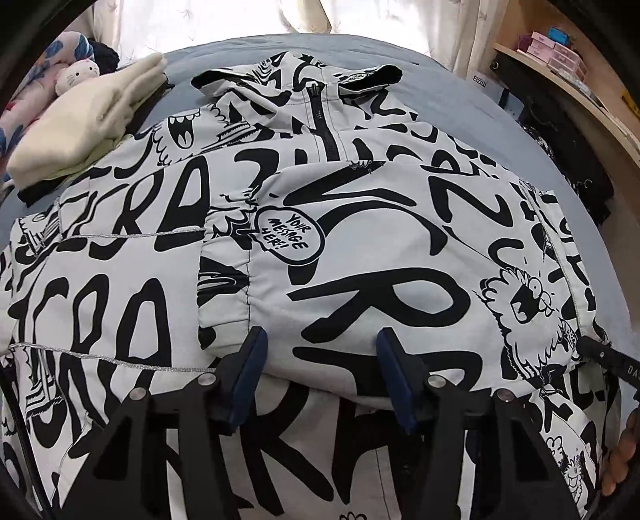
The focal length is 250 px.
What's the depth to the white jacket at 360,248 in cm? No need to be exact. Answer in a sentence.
I'd estimate 15 centimetres.

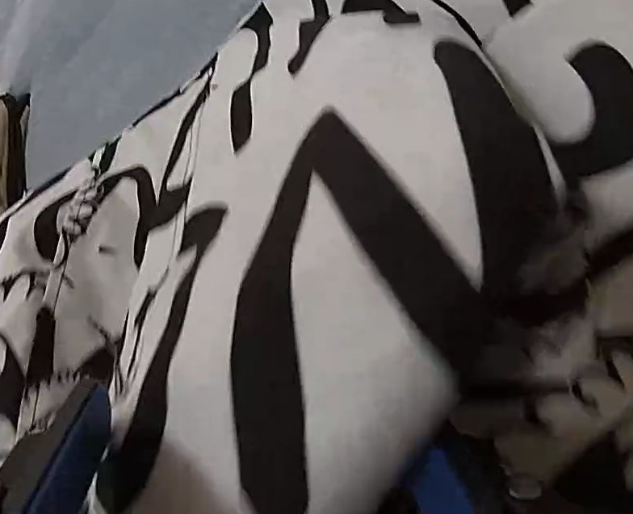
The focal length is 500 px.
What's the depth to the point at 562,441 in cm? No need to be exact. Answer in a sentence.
I'd estimate 12 centimetres.

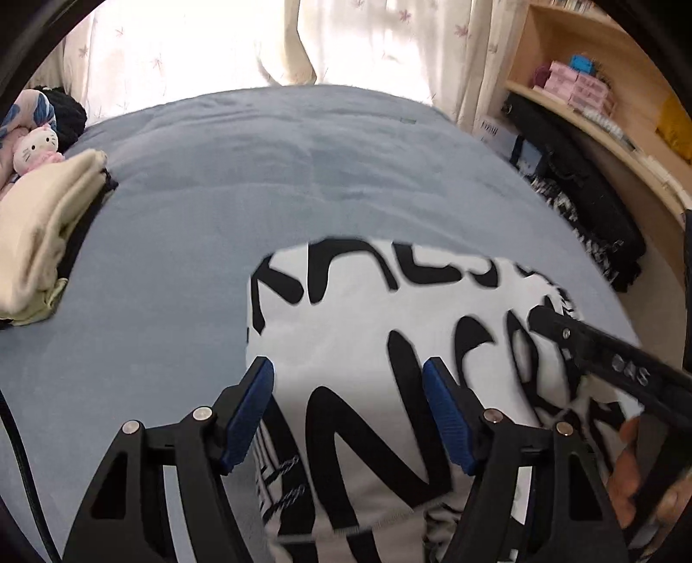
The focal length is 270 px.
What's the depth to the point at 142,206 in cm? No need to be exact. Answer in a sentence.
I'd estimate 25 centimetres.

